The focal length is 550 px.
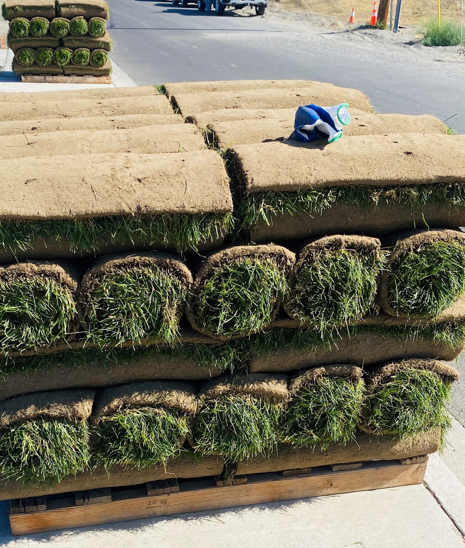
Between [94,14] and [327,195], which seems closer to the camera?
[327,195]

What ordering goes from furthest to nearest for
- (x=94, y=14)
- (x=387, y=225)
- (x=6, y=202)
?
(x=94, y=14), (x=387, y=225), (x=6, y=202)

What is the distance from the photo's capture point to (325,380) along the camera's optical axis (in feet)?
9.20

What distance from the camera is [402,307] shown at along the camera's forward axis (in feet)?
8.71

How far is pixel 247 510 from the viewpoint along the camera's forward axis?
3.03 metres

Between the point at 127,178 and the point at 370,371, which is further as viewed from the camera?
the point at 370,371

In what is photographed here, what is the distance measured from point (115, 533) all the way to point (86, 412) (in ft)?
2.48

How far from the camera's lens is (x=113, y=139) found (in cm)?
290

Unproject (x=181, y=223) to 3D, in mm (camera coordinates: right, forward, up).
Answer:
(-223, 2416, 221)

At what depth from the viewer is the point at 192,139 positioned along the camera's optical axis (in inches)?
113

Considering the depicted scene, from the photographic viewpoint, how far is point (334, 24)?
22.5 metres

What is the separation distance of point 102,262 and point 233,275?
22.9 inches

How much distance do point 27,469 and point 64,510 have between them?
381 millimetres

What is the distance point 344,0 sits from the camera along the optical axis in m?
29.8

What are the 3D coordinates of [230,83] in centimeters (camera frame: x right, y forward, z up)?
(-1, 410, 142)

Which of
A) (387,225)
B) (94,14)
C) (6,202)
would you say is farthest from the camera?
(94,14)

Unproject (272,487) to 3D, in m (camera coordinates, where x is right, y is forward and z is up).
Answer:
(0.22, 3.03, -1.18)

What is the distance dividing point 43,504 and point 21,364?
78 cm

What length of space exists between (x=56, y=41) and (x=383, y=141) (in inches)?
428

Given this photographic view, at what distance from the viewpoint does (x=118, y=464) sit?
2785mm

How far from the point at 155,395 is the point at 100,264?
71cm

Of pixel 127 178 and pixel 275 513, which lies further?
pixel 275 513

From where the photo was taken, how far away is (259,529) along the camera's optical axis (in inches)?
115
